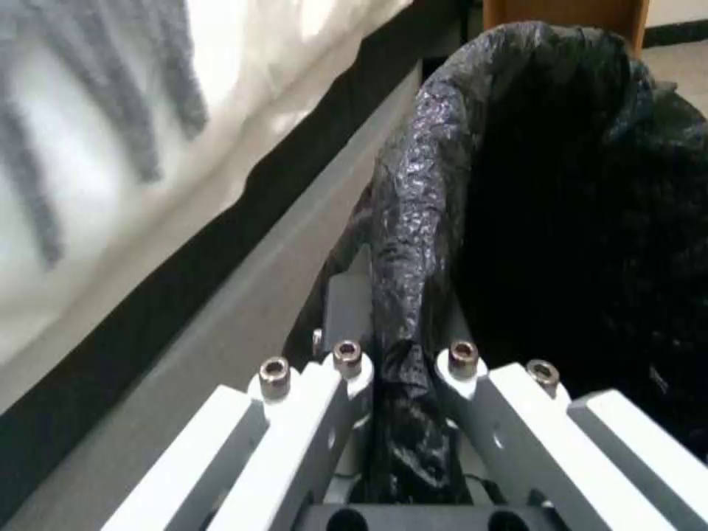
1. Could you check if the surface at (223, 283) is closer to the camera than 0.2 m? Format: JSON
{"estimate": false}
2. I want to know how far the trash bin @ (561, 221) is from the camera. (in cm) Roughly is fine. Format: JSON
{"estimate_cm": 19}
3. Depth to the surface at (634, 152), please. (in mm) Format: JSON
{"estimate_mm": 158}
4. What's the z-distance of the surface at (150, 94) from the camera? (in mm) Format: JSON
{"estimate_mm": 235}
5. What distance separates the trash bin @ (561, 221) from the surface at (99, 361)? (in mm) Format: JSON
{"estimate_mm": 329}
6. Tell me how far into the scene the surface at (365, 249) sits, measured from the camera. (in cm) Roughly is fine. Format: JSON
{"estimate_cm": 13}
